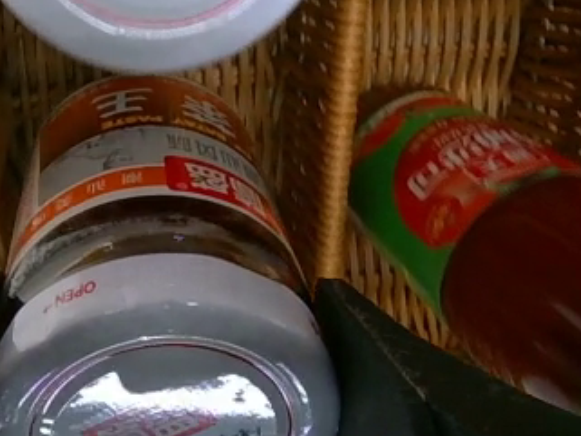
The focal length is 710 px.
For my depth test, please say which of the divider near x=315, y=161 and the short silver-lidded jar near x=163, y=415 is the farther object.
A: the short silver-lidded jar B: the divider
-> B
What distance is the surface at x=85, y=147 from the camera at?
A: 28.2 centimeters B: 56.9 centimeters C: 13.9 centimeters
-> C
What is the distance between the camera and the surface at x=304, y=183?
A: 3.4 centimeters B: 11.6 centimeters C: 21.3 centimeters D: 6.3 centimeters
-> C
Give the 3D distance separating the short silver-lidded jar near x=163, y=415 and the divider near x=315, y=161.
A: 60.0 centimeters B: 34.3 centimeters C: 19.6 centimeters D: 11.2 centimeters
-> D
